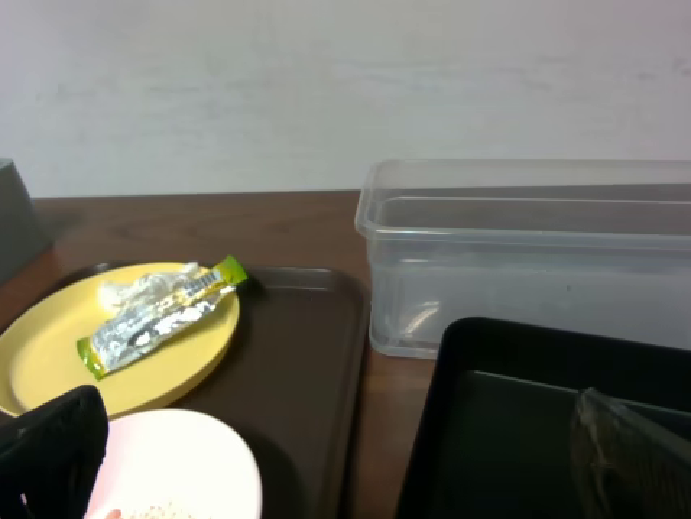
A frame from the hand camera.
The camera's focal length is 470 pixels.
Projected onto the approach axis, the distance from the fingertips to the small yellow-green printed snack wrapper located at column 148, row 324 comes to 228 mm.
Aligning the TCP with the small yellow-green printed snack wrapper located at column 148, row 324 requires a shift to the left.
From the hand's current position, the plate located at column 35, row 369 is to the left.
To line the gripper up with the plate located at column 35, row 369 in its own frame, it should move 224 mm left and 150 mm down.
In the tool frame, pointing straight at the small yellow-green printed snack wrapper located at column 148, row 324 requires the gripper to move down.
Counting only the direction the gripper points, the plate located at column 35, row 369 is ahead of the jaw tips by 210 mm.
